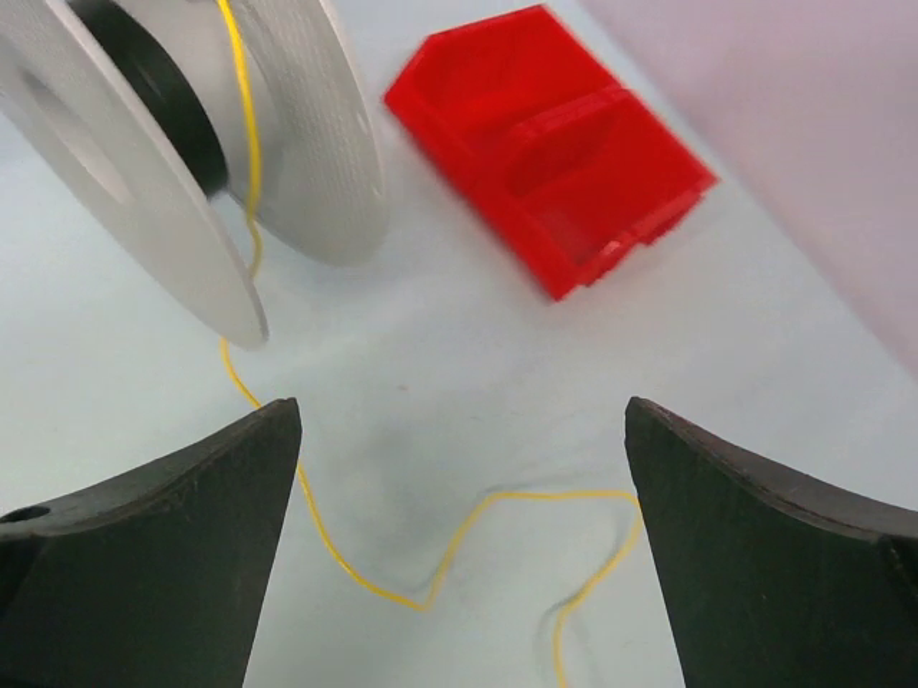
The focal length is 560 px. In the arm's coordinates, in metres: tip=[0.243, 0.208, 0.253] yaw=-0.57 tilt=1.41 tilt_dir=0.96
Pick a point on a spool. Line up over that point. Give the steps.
Spool: pixel (119, 86)
Spot straight below the gripper: (367, 555)
Gap right in the image ≈ -0.096 m
Gap up in the image ≈ 0.068 m
Image right, in the arm's axes = (cos(yaw), sin(yaw)) = (cos(-0.57), sin(-0.57)) = (0.842, -0.540)
Image up, in the arm's axes = (-sin(yaw), cos(yaw)) = (0.540, 0.842)
Move = gap right × image right + gap up × image up = -0.096 × (0.842, -0.540) + 0.068 × (0.540, 0.842) = (-0.044, 0.109) m
Target = tip + move = (0.243, 0.208) + (-0.044, 0.109) = (0.199, 0.317) m
Length of the move = √((-0.044)² + 0.109²) = 0.118 m
Lined up to begin with (within 0.02 m)? 0.118 ≥ 0.02, so no
